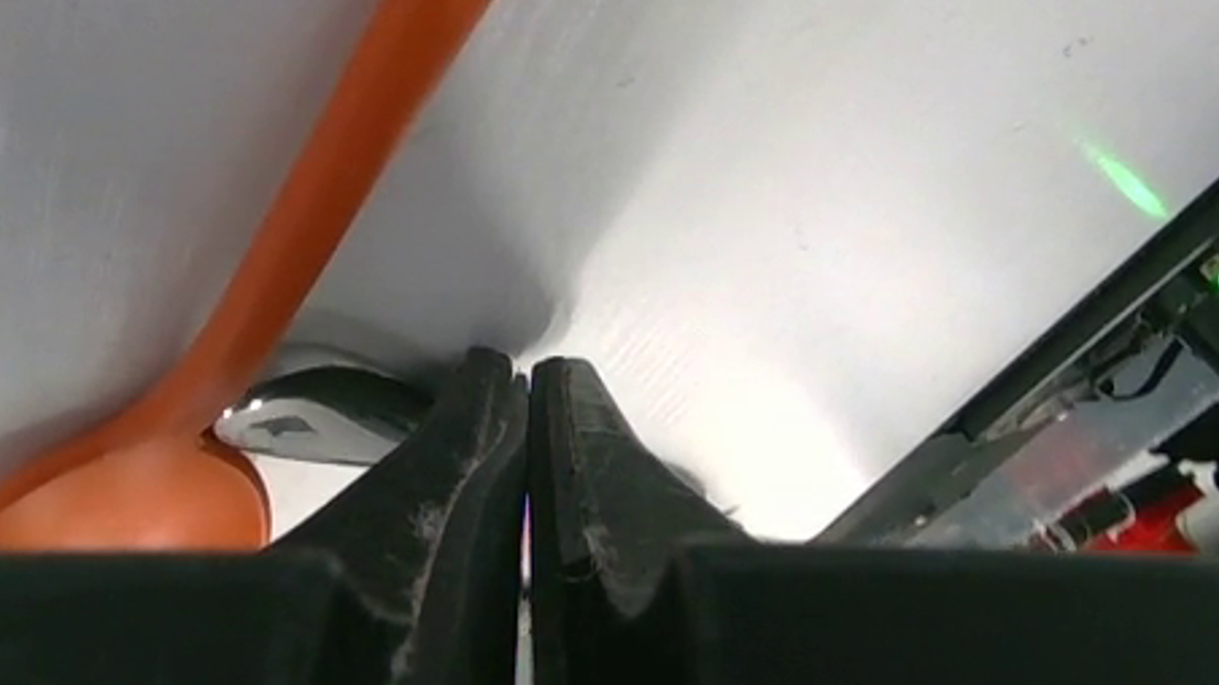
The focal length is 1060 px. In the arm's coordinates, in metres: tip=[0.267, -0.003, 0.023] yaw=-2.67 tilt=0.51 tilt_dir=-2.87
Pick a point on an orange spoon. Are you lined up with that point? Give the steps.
Orange spoon: at (136, 484)
Where the gripper would land: (517, 354)
Gap right in the picture ≈ -0.049 m
Gap up in the picture ≈ 0.024 m, after correcting for the viewing angle (in raw pixels, the point is below the landing spot)
Picture right, in the arm's axes = (cos(yaw), sin(yaw)) = (cos(-2.67), sin(-2.67)) = (-0.891, -0.454)
Picture up, in the arm's axes = (-sin(yaw), cos(yaw)) = (0.454, -0.891)
Move = gap right × picture right + gap up × picture up = -0.049 × (-0.891, -0.454) + 0.024 × (0.454, -0.891) = (0.055, 0.001) m
Target = tip + move = (0.267, -0.003) + (0.055, 0.001) = (0.322, -0.002) m
Length of the move = √(0.055² + 0.001²) = 0.055 m
Lined up (within 0.02 m)? 0.055 ≥ 0.02, so no
